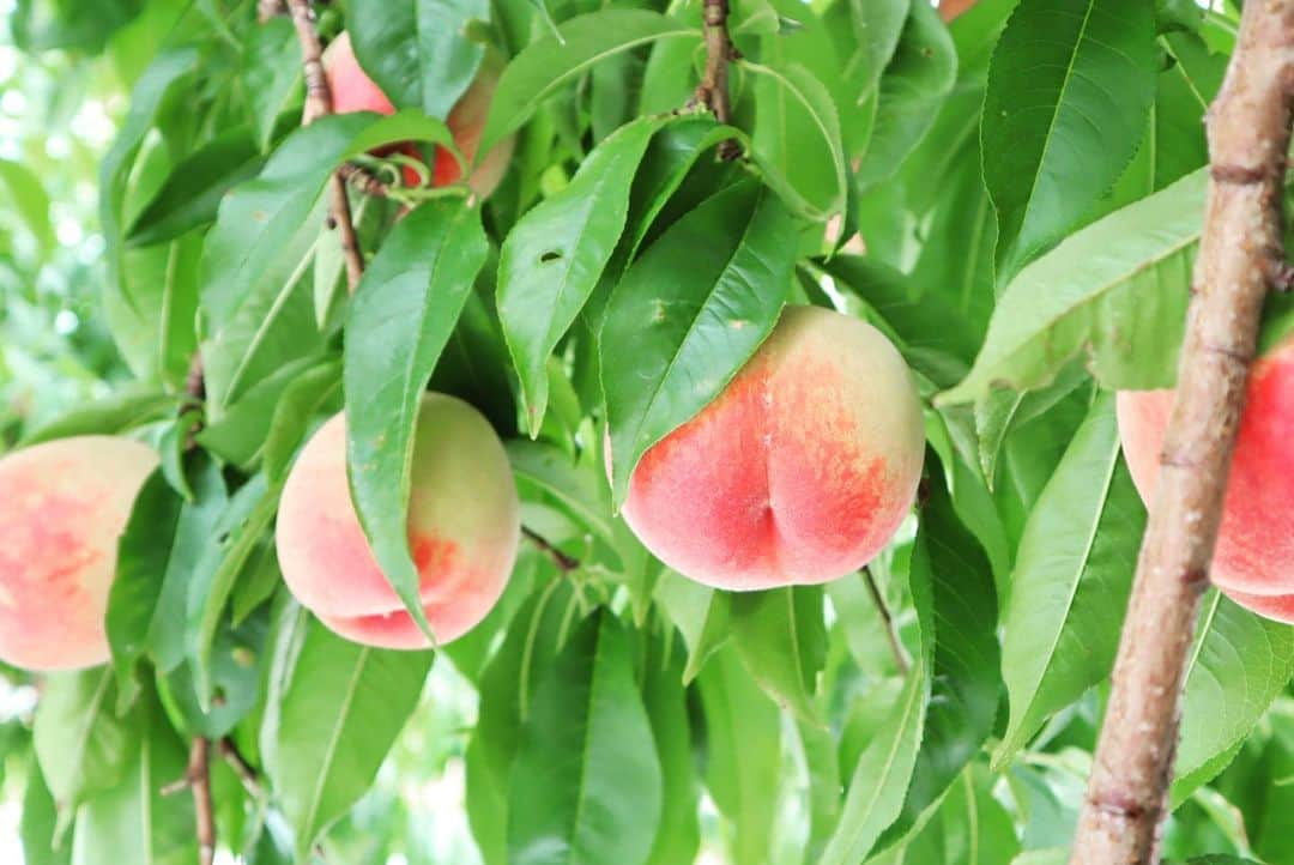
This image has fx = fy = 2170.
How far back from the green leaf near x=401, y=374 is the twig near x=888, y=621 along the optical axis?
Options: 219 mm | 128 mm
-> 128 mm
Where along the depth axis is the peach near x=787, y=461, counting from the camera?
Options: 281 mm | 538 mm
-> 538 mm
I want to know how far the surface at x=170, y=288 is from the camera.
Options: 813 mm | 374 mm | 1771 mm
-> 813 mm
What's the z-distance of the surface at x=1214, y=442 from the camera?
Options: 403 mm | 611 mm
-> 403 mm
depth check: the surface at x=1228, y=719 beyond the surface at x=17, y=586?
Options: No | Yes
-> No
